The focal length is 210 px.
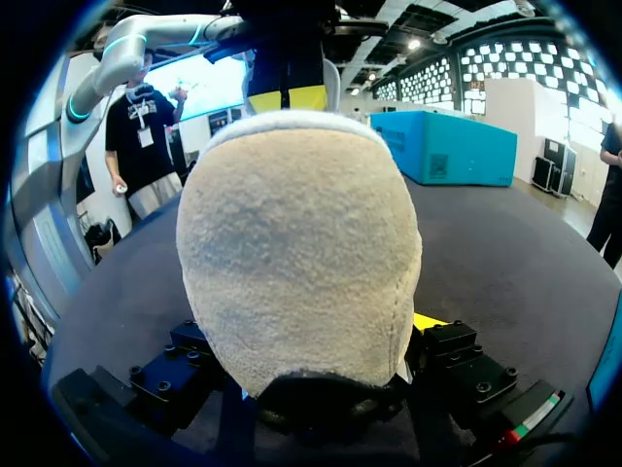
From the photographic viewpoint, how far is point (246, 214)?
4.5 cm

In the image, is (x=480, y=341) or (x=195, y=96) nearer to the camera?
(x=480, y=341)

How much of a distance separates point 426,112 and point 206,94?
186.0 cm

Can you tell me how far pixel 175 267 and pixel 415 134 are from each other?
43.7 centimetres

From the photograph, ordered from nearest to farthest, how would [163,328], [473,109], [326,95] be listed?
1. [326,95]
2. [163,328]
3. [473,109]

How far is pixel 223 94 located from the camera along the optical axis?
128.7 centimetres

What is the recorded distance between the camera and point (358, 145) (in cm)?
4.8

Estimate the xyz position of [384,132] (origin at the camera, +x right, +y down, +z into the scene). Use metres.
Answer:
(0.160, -0.285, 0.479)

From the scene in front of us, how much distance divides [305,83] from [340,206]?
8.7 centimetres

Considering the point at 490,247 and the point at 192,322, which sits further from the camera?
the point at 490,247

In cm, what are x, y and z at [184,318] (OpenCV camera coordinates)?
(-11.7, 6.6, 13.2)

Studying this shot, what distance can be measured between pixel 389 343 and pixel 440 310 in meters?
0.098

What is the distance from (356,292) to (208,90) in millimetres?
2026

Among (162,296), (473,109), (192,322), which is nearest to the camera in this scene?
(192,322)

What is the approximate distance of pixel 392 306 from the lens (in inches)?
2.06

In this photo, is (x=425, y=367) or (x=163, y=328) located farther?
(x=163, y=328)

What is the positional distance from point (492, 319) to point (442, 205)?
205 mm

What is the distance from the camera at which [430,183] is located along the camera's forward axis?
13.54 inches

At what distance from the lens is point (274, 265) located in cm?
4.6

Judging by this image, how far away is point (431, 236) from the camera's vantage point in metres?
0.205

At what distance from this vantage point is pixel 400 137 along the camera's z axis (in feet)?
1.272

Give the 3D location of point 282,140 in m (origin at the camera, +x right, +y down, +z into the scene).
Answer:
(-0.010, -0.024, 0.045)

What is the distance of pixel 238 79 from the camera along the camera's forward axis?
1251 millimetres
